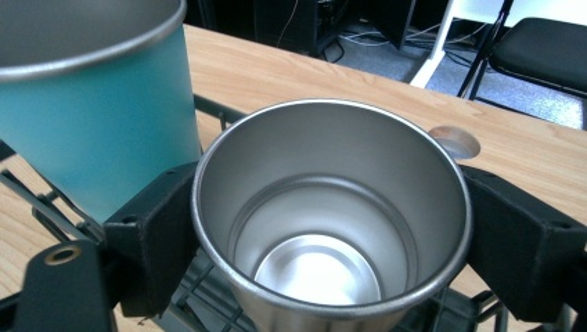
Distance of the teal cup at x=90, y=111 from the lens (centimetres)? Answer in a sentence.
Answer: The distance between the lens and the teal cup at x=90, y=111 is 9.3 cm.
Measure how far the teal cup at x=90, y=111 and pixel x=100, y=202 are from each other. Use centimetres. Answer in a sentence.
Answer: The real-world distance between the teal cup at x=90, y=111 and pixel x=100, y=202 is approximately 4.9 cm.
Let me know the depth of pixel x=377, y=226. Use centimetres. Answer in a sentence.
Answer: The camera sees pixel x=377, y=226 at a depth of 12.3 cm.
How much is the distance from the steel cup at x=332, y=208 to pixel x=508, y=231 (centimetres)? Answer in a sentence.
Answer: Between the steel cup at x=332, y=208 and pixel x=508, y=231, the distance is 7.1 cm.
Say the depth of the steel cup at x=332, y=208. Use centimetres. Answer in a sentence.
Answer: The z-distance from the camera to the steel cup at x=332, y=208 is 13.1 cm.
Find the depth of pixel x=249, y=241. Use centimetres. Answer in a sentence.
Answer: The distance between the camera and pixel x=249, y=241 comes out to 12.1 cm.
